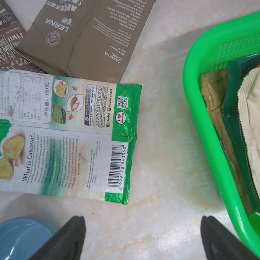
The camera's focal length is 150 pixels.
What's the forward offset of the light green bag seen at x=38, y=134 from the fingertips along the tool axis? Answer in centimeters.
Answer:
14.9 cm.
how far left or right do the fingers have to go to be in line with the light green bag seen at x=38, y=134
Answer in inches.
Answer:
6.3 in to the left.
